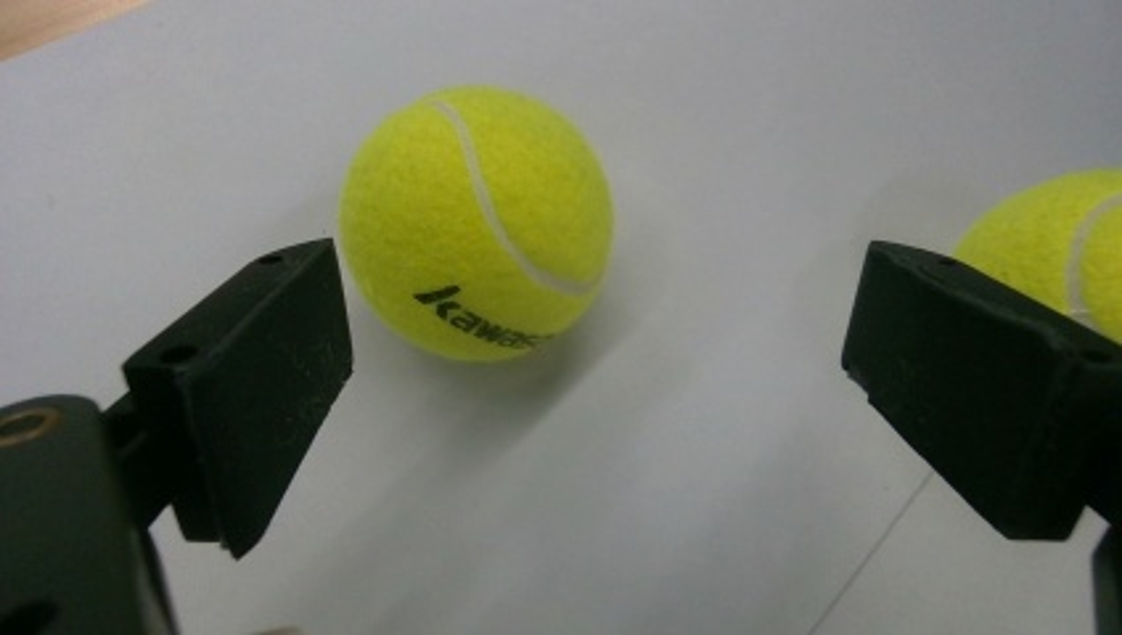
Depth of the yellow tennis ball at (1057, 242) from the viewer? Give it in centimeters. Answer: 13.4 cm.
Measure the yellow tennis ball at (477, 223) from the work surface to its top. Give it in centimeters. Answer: 6.4 cm.
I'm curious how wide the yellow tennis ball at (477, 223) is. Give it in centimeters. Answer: 6.0 cm.
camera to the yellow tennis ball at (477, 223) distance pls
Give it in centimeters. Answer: 11.4 cm.
